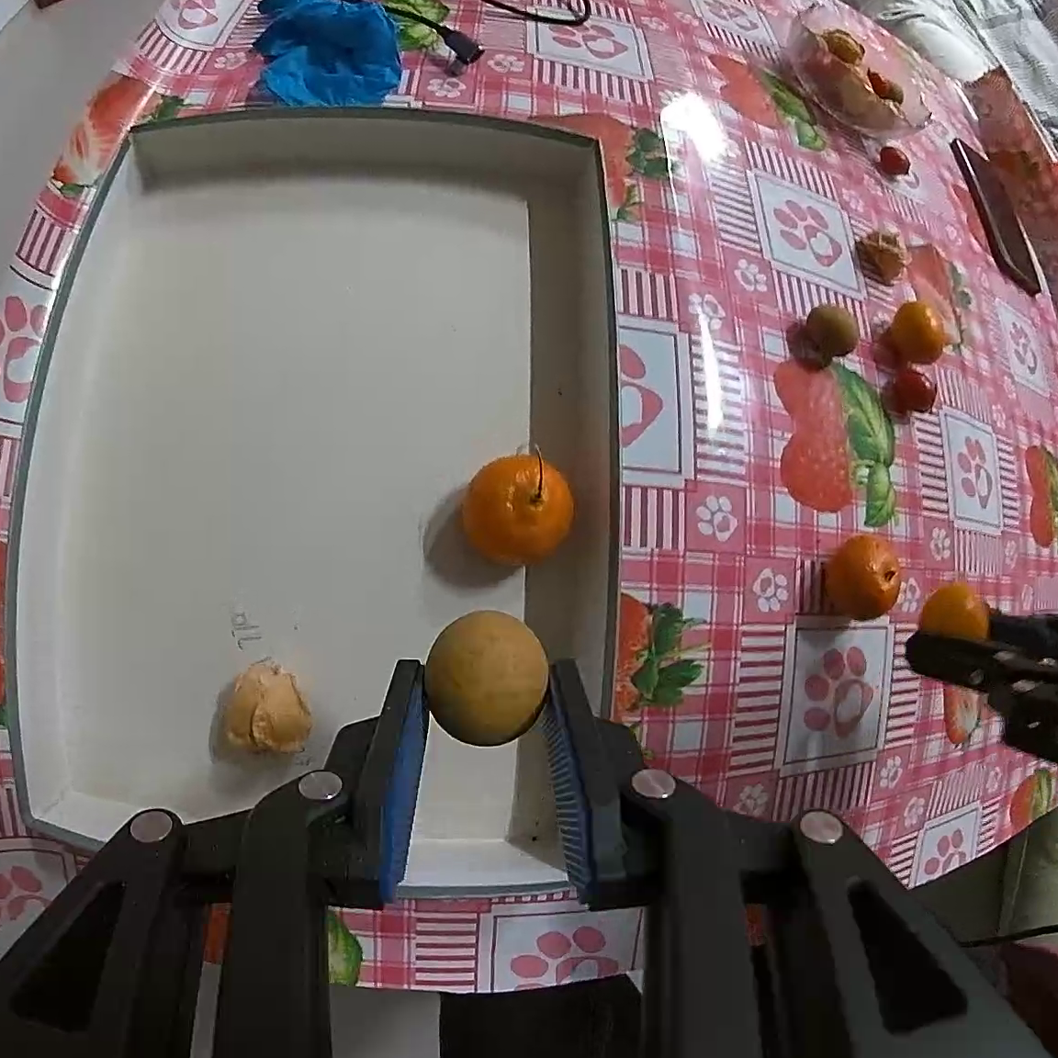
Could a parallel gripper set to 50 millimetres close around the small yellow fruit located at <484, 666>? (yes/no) Yes
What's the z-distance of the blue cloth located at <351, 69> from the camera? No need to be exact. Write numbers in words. Two hundred twenty-five millimetres
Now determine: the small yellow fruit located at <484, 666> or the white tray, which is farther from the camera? The white tray
